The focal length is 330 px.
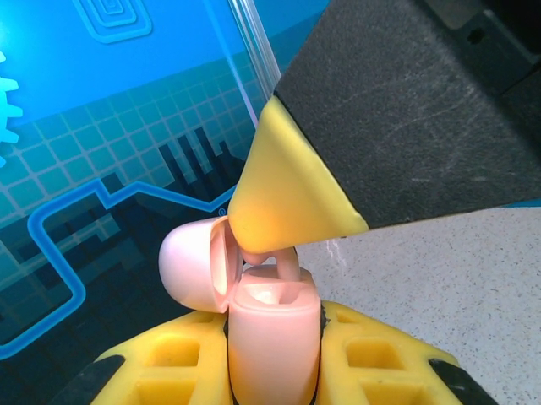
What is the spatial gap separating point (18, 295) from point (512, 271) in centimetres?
64.7

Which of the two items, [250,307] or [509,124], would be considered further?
[250,307]

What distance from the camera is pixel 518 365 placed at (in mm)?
315

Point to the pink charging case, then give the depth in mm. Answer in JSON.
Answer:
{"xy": [272, 338], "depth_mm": 68}

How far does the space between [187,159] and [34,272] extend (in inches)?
11.85

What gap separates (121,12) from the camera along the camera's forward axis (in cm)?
54.7

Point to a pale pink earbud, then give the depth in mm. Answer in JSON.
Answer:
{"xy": [286, 268], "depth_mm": 83}

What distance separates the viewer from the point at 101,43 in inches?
20.57

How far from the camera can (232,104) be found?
70.7 centimetres

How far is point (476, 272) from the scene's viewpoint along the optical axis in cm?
43.7

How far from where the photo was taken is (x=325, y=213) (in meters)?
0.07

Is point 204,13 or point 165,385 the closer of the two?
point 165,385

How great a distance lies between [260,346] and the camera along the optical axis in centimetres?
6.8

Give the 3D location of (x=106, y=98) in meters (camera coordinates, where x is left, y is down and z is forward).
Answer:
(0.264, -0.167, 0.525)

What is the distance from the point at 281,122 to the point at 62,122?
527 millimetres

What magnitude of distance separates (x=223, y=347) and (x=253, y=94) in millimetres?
729

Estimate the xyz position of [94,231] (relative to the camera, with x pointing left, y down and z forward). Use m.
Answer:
(0.271, 0.046, 0.503)

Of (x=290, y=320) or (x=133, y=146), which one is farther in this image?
(x=133, y=146)

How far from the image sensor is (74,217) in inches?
19.09
